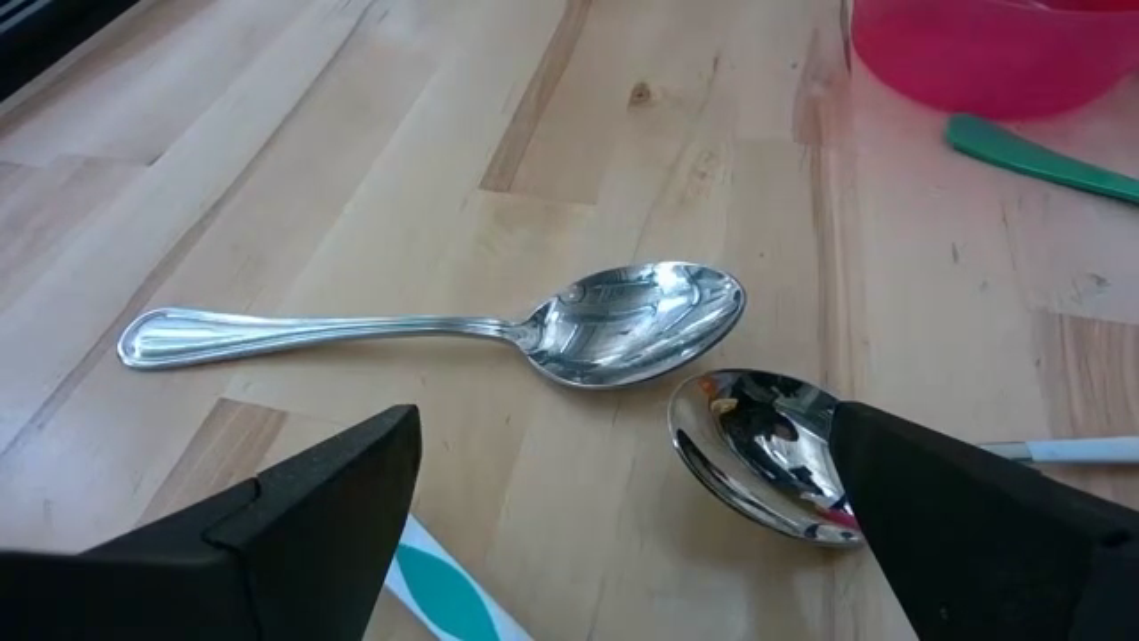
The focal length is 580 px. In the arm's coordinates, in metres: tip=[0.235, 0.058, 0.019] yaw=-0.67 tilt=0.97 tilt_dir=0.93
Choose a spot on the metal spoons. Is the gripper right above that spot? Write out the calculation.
Metal spoons: at (588, 328)
Spot straight below the gripper: (623, 494)
Offset right in the image ≈ -0.008 m
Offset up in the image ≈ 0.041 m
Image right, in the arm's axes = (cos(yaw), sin(yaw)) = (cos(-0.67), sin(-0.67)) = (0.784, -0.621)
Image up, in the arm's axes = (-sin(yaw), cos(yaw)) = (0.621, 0.784)
Move = offset right × image right + offset up × image up = -0.008 × (0.784, -0.621) + 0.041 × (0.621, 0.784) = (0.019, 0.037) m
Goal = tip + move = (0.235, 0.058) + (0.019, 0.037) = (0.254, 0.095) m
Length of the move = √(0.019² + 0.037²) = 0.042 m
Lined up (within 0.02 m)? 0.042 ≥ 0.02, so no
